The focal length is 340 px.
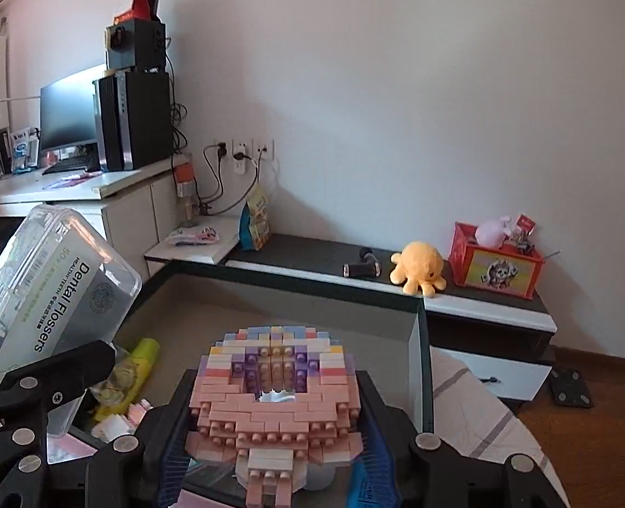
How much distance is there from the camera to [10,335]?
0.08 metres

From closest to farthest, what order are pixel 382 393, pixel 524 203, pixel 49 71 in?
pixel 382 393
pixel 524 203
pixel 49 71

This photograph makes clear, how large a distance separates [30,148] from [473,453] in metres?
2.33

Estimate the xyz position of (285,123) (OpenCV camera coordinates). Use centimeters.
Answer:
(-9.3, -50.2, 123.3)

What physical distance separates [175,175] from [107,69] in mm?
526

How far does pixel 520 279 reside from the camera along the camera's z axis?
3.472ft

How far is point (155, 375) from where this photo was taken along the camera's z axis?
0.893 feet

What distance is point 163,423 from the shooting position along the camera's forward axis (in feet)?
0.25

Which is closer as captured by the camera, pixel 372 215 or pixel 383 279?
pixel 383 279

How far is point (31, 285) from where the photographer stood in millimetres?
87

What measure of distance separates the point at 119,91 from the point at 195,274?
975 millimetres

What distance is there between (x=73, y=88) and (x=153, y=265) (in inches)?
37.81

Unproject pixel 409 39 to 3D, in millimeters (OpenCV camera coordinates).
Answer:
(367, -782, 1016)

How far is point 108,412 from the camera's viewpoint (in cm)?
21.3

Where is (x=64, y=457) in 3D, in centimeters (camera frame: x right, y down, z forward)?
(-19.3, 15.6, 17.7)

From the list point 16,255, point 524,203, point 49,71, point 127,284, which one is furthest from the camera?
point 49,71

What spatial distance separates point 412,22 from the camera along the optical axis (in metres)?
0.98

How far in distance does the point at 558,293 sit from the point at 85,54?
8.303 feet

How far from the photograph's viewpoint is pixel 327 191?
1.31 metres

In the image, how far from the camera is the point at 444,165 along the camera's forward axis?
1173mm

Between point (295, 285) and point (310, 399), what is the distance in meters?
0.26

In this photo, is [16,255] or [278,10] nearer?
[16,255]

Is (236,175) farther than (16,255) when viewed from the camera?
Yes
